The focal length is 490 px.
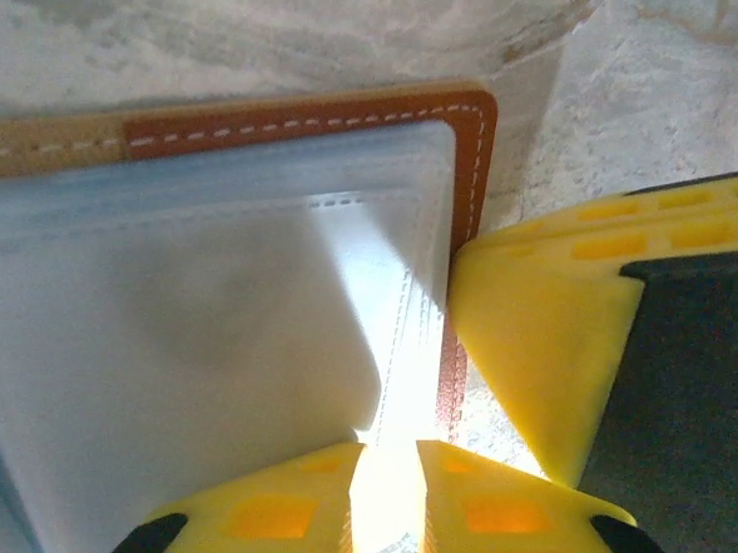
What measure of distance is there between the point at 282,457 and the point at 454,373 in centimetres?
4.3

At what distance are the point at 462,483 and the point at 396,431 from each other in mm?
30

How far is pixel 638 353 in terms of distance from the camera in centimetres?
6.0

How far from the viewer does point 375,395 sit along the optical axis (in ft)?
0.303

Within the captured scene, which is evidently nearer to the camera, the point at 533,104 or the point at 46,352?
the point at 46,352

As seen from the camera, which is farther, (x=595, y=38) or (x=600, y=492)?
(x=595, y=38)

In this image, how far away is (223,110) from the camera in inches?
2.46

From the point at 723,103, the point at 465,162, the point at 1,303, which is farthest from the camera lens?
the point at 723,103

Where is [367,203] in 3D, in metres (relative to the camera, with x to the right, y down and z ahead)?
(0.000, -0.011, 0.076)

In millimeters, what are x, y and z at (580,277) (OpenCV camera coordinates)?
(28, 0, 64)

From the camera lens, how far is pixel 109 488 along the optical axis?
2.92 inches

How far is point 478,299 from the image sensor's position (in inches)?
3.36

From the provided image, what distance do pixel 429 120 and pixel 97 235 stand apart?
50mm

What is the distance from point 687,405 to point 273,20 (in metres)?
0.071

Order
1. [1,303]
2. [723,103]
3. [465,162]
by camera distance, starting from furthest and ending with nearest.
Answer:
[723,103] > [465,162] > [1,303]

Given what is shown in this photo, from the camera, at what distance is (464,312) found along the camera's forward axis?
0.091 meters

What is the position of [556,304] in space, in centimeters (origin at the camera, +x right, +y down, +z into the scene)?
(2.6, 0.4, 6.7)

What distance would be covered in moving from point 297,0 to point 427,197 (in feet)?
0.113

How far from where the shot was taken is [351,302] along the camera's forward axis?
8.2 centimetres

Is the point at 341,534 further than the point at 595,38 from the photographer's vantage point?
No

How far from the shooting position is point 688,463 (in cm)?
6.2

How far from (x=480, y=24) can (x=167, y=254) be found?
2.31 inches

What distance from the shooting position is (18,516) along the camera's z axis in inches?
2.77
